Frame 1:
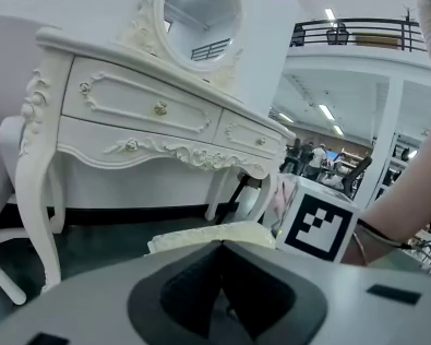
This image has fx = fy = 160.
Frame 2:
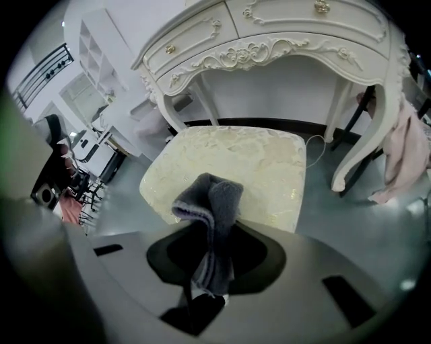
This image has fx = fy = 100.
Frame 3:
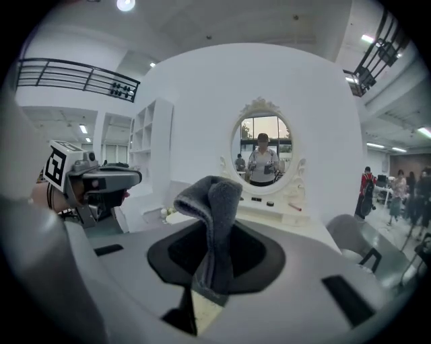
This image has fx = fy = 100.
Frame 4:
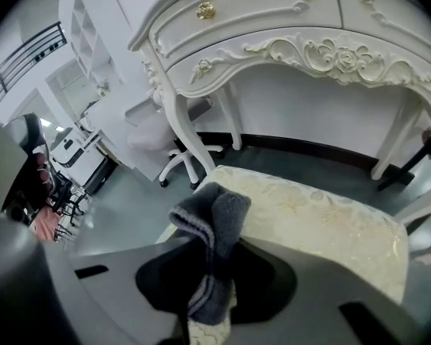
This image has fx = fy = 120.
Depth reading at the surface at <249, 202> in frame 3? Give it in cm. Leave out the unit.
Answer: 66.9
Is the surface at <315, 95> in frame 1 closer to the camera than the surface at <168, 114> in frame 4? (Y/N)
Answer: N
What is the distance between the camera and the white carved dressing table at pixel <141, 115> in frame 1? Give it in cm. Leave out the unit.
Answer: 32.9
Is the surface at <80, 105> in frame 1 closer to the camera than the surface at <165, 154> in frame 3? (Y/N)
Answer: Y
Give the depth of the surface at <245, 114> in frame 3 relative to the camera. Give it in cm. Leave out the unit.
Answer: 70.6
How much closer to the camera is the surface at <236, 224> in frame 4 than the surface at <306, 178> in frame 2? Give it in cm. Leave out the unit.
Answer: 39.8
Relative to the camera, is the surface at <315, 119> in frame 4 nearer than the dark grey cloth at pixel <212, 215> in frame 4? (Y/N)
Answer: N
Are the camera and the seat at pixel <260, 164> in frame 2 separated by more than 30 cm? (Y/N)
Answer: N
